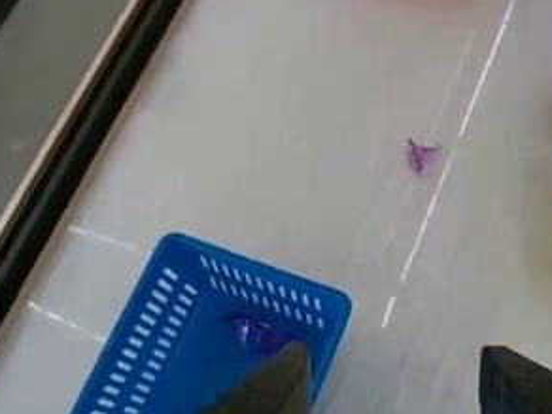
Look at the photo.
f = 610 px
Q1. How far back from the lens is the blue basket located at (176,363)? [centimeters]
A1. 36.6cm

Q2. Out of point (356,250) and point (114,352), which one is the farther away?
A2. Point (356,250)

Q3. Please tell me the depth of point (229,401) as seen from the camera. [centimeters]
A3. 8.0cm

